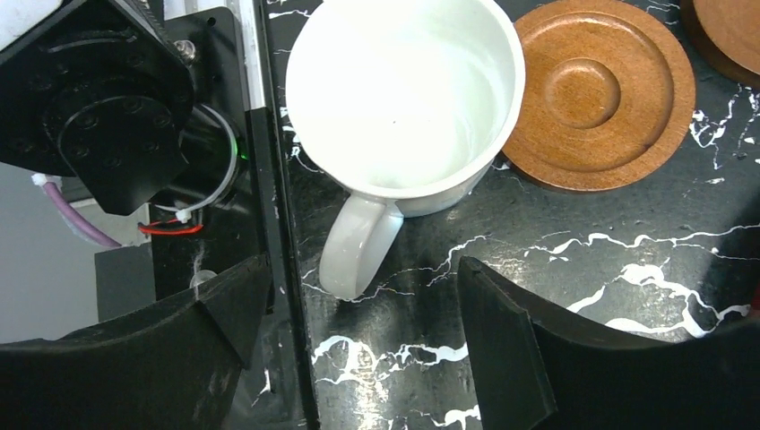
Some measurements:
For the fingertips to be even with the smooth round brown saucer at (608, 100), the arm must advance 10.2cm.
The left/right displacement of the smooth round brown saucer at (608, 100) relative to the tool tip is 13.4cm right.
